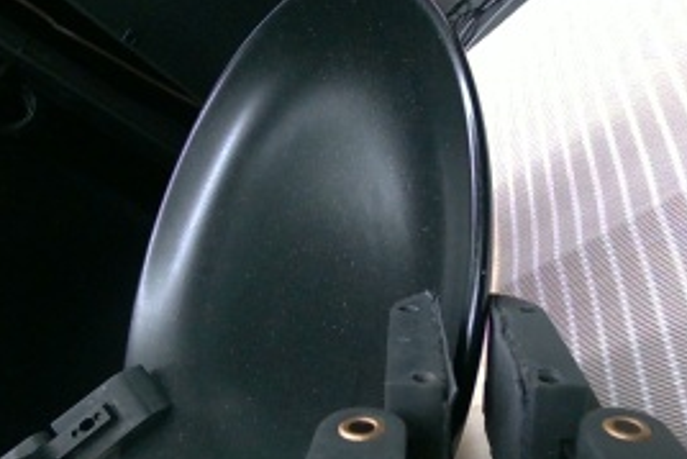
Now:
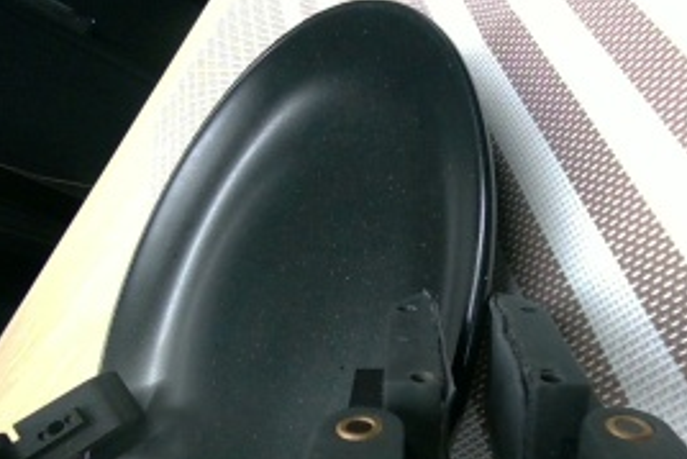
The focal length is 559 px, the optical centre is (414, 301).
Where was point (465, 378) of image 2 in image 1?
on the gripper
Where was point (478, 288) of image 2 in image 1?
moved
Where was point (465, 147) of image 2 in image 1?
moved
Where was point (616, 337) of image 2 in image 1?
moved
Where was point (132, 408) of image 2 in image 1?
moved
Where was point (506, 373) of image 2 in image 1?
on the gripper
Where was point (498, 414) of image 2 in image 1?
on the gripper
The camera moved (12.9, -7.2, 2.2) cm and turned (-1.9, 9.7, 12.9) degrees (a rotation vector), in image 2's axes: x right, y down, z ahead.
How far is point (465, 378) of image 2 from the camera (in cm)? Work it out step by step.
Same point in image 1: it moves with the camera, so can't triangulate
Estimated depth ≈ 9.7 cm
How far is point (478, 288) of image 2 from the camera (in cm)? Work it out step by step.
Same point in image 1: it moved, so can't triangulate
Estimated depth ≈ 10.2 cm
